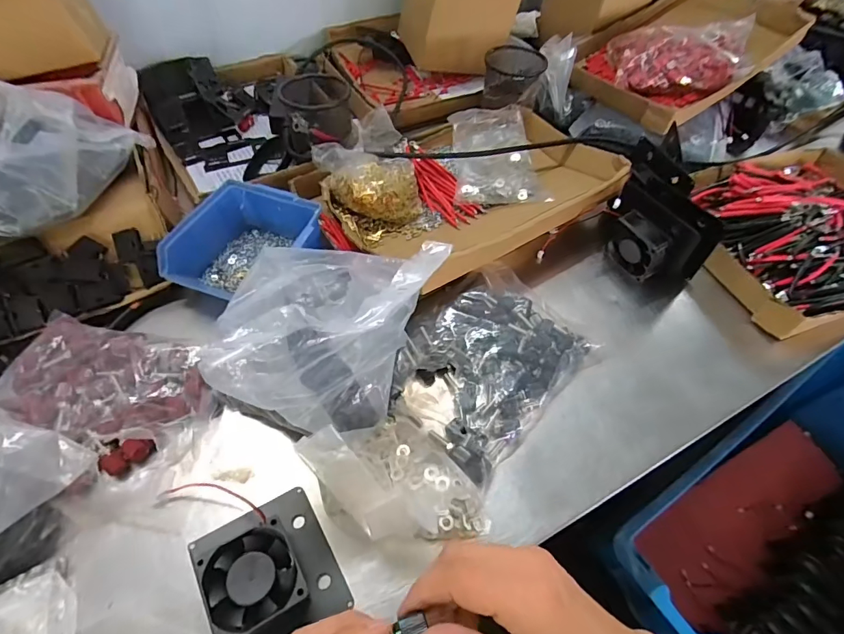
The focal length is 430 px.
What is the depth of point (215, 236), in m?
0.435
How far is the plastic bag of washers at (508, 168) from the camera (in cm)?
57.4
